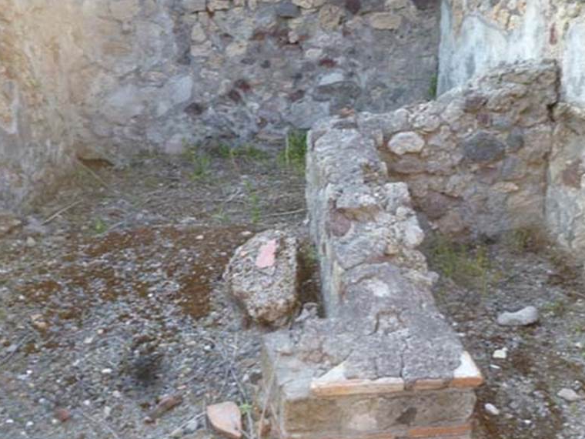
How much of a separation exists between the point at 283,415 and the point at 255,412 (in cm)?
29

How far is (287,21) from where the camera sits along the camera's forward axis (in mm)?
4562

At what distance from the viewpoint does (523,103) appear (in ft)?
10.3

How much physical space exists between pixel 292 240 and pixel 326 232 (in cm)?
35

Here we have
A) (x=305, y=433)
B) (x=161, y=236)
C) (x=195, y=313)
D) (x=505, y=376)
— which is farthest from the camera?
(x=161, y=236)

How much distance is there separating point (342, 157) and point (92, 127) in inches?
87.7

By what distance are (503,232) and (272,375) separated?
1611mm

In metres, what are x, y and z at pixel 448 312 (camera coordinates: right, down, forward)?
(0.59, 0.35, 2.81)

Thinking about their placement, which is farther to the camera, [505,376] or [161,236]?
[161,236]

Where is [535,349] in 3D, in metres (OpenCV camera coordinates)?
(0.85, 0.46, 2.59)

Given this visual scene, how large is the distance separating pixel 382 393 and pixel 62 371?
4.06 feet

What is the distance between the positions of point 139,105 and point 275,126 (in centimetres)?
87

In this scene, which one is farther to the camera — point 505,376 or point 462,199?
point 462,199

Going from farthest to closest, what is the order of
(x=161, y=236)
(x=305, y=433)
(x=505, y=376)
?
(x=161, y=236), (x=505, y=376), (x=305, y=433)

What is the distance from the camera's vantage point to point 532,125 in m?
3.18

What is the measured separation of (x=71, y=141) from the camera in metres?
4.47

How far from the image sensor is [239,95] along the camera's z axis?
469 centimetres

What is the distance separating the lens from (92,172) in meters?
4.42

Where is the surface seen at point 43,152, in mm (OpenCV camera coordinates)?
(-1370, -370, 4024)

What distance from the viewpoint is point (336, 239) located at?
2551 millimetres

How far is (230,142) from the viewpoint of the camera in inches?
187

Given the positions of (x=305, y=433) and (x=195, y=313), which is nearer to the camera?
(x=305, y=433)

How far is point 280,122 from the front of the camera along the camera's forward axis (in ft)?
15.6
